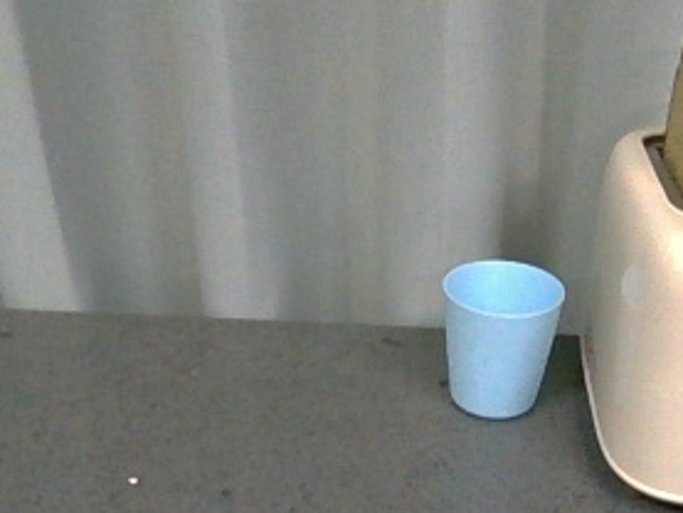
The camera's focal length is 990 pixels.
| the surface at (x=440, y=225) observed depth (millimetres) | 704 |
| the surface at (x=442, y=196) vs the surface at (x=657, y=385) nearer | surface at (x=657, y=385) |
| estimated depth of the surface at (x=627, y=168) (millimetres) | 588 |
